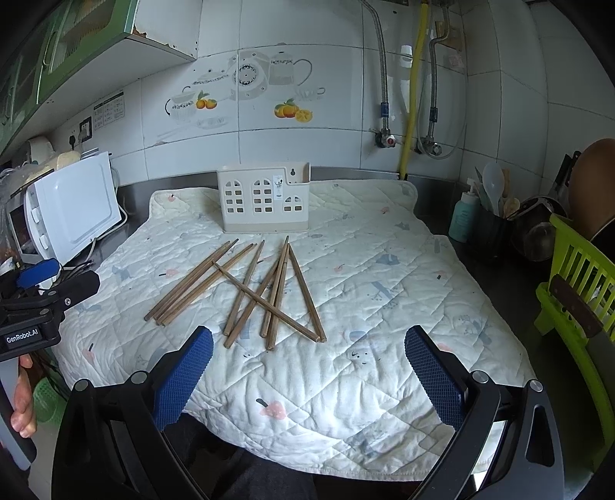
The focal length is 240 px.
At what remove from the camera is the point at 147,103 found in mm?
479

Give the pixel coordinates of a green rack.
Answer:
[577,285]

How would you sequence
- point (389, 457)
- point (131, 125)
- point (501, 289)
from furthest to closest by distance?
1. point (131, 125)
2. point (501, 289)
3. point (389, 457)

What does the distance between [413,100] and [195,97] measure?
58.9 cm

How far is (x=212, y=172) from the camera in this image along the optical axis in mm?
596

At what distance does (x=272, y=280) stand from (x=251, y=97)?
1.625ft

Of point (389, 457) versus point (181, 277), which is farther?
point (181, 277)

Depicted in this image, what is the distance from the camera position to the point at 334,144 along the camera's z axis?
1.895 ft

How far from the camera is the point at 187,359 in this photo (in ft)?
0.268

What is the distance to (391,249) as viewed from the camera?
1.448ft

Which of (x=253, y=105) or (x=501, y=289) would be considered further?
(x=253, y=105)

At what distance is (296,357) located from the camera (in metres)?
0.240

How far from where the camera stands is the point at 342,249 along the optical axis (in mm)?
447

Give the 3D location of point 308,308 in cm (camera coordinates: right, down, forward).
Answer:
(0.2, 6.2, 31.0)

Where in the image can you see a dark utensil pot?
[496, 227]

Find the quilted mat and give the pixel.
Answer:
(384, 269)

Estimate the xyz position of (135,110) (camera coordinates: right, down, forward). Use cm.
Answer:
(-54.5, -47.8, 48.5)

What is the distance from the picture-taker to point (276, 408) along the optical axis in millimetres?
203

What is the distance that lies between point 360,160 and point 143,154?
0.677m

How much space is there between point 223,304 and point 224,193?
0.258 m
